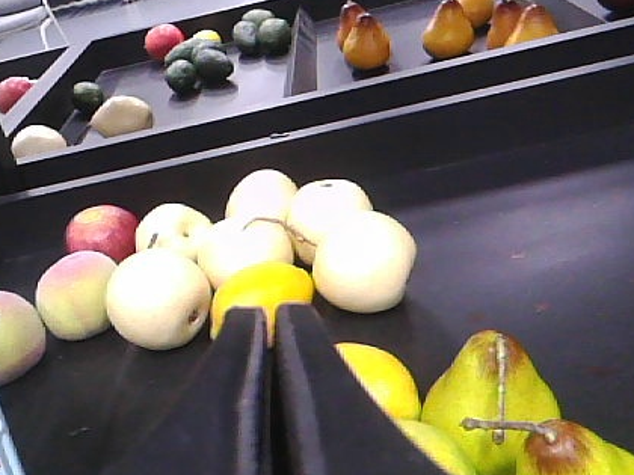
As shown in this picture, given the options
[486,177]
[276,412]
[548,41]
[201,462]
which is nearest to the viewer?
[201,462]

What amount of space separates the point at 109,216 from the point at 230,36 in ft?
2.947

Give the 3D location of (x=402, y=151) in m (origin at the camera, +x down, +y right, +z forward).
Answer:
(-0.094, 0.093, 0.818)

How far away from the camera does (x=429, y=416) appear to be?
441 millimetres

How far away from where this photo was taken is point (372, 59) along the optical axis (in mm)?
1159

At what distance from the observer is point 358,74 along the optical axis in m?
1.174

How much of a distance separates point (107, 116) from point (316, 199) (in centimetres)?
51.5

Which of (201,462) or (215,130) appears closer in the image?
(201,462)

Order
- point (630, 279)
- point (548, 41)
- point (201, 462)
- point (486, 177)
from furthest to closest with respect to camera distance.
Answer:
point (548, 41) → point (486, 177) → point (630, 279) → point (201, 462)

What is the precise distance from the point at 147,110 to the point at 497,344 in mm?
775

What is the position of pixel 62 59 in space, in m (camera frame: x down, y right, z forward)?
(-0.347, -0.496, 1.410)

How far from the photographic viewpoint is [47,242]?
0.844 m

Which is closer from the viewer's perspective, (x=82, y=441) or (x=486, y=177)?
(x=82, y=441)

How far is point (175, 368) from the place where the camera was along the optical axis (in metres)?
0.608

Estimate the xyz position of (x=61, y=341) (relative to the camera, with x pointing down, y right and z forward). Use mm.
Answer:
(94, -232, 675)

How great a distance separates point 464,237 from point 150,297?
11.28 inches

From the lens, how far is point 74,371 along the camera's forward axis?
2.069 ft

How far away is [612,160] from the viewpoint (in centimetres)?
75.8

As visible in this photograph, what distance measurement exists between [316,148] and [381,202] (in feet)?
0.310

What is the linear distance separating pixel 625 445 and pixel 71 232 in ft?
1.670

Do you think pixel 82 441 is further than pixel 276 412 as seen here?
Yes

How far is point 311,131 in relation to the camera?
2.649ft

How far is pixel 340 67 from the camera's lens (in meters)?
1.227
